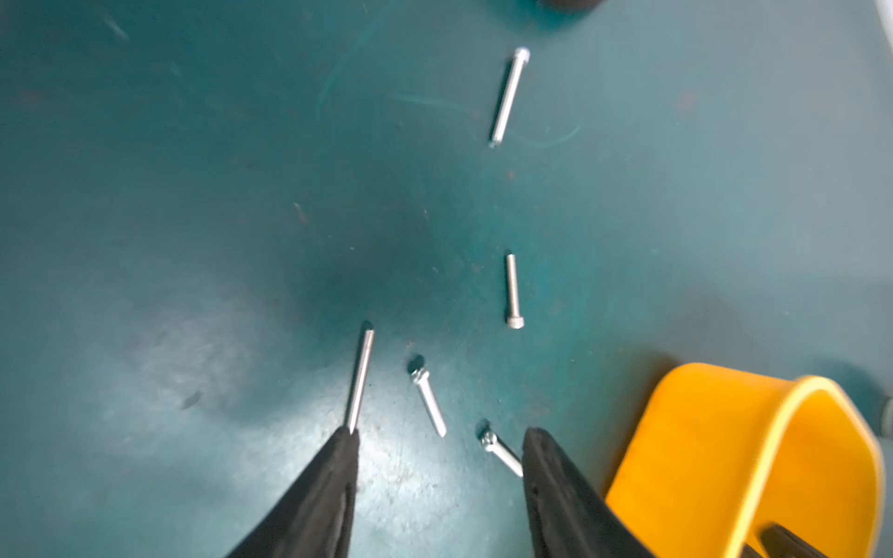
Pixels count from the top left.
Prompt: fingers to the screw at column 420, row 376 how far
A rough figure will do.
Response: roughly 2 inches

